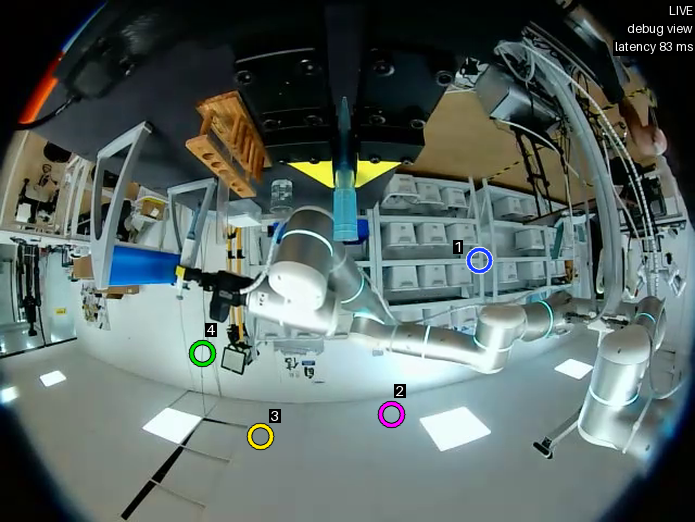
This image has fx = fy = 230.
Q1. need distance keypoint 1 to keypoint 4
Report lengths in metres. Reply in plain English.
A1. Roughly 3.5 m in a straight line.

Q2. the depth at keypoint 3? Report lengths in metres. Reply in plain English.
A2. I'd say 1.8 m.

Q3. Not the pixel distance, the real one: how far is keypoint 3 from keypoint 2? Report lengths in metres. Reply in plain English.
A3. About 1.5 m, straight-line.

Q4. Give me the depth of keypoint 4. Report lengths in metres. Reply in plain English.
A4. Approximately 2.5 m.

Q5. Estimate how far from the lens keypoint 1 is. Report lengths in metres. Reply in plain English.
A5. That's 2.1 m.

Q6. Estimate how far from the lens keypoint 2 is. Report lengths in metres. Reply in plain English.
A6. That's 2.2 m.

